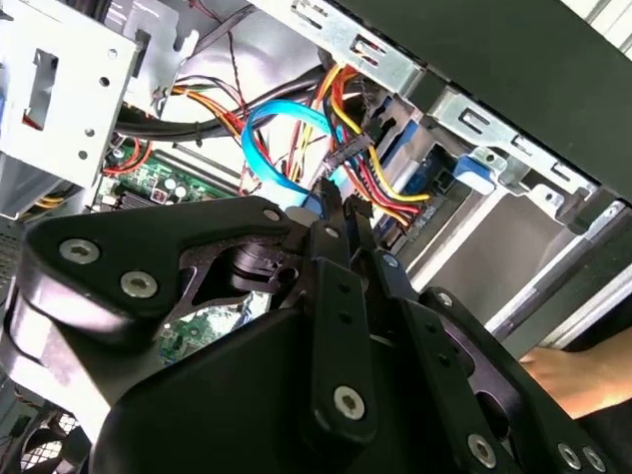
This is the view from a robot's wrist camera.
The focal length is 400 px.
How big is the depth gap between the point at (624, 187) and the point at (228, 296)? 51 mm
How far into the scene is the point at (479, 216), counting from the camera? 183 mm
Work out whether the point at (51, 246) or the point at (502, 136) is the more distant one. the point at (502, 136)
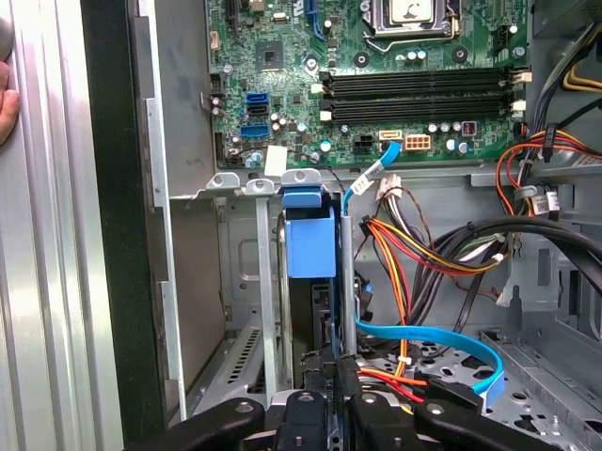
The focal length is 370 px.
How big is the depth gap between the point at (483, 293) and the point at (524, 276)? 57 mm
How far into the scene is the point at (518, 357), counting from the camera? 280 mm
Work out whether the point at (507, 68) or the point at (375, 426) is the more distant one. the point at (507, 68)
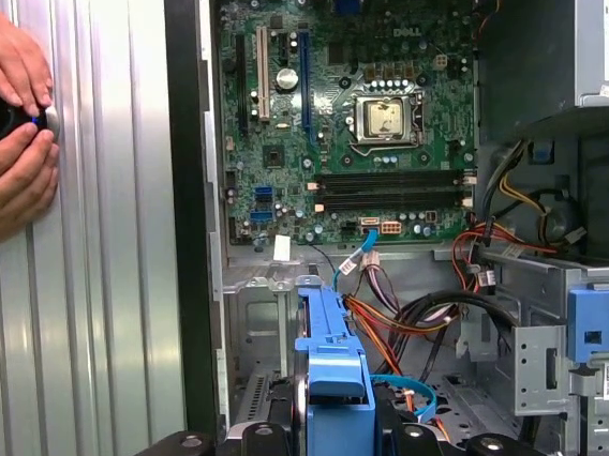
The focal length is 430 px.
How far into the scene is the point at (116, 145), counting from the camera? 435 mm
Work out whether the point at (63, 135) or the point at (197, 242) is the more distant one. the point at (63, 135)
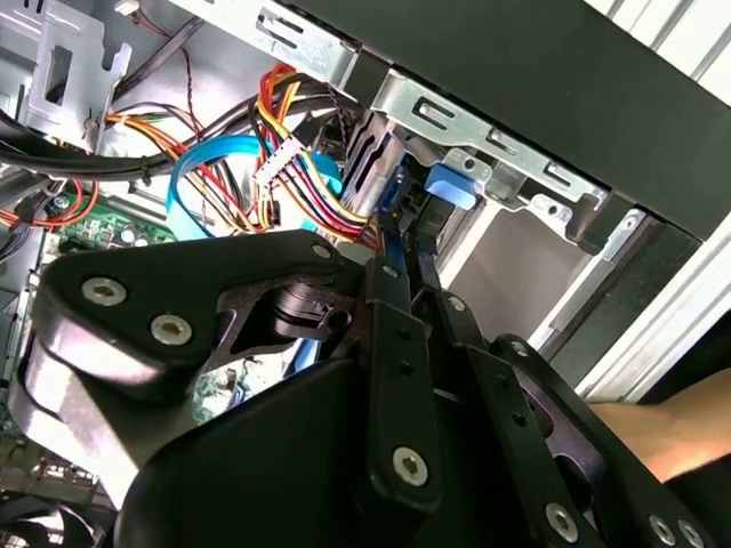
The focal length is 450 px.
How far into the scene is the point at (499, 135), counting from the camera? 134 mm
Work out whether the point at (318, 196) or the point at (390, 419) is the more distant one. the point at (318, 196)
